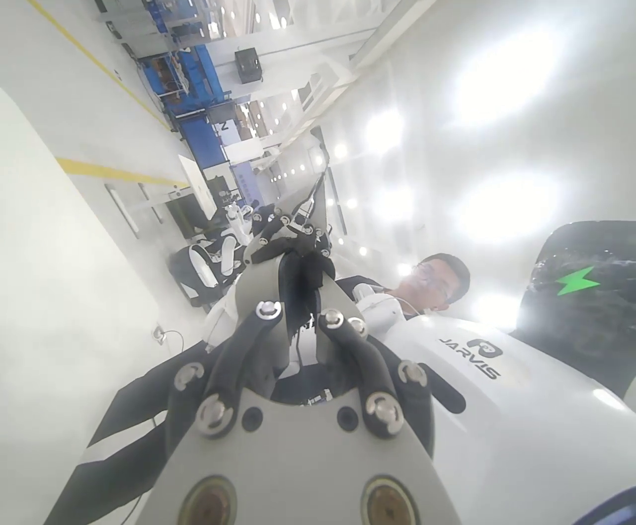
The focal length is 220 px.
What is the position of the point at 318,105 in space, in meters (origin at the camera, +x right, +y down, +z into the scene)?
(0.303, -3.795, 5.398)

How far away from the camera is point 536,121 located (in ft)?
9.180

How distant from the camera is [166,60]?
4093mm

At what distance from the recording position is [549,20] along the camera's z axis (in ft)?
8.299

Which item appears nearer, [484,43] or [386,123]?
[484,43]

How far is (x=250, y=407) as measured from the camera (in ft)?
0.208

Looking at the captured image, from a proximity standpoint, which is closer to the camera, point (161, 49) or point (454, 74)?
point (454, 74)

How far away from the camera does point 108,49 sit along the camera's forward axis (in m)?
3.001

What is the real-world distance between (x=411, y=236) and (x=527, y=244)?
179.7cm

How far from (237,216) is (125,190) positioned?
1015mm

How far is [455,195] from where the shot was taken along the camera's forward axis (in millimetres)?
3759

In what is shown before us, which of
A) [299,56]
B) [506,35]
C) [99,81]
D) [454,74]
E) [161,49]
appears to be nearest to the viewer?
[99,81]

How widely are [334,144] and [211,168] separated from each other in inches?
126.59

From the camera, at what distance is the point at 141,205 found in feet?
6.863

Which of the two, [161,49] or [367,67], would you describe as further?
[367,67]

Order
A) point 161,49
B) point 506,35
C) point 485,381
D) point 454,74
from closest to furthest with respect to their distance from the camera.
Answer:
point 485,381 < point 506,35 < point 454,74 < point 161,49

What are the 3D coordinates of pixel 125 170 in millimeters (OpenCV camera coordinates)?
(-1794, -901, 2203)

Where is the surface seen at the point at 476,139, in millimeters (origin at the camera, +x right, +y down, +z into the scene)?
(2576, -1827, 3346)

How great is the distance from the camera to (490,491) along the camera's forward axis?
0.191m

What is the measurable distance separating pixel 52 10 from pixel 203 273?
2.762m

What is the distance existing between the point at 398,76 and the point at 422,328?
17.437ft

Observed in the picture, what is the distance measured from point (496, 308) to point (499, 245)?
106.8 cm

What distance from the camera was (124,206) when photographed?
1931 mm
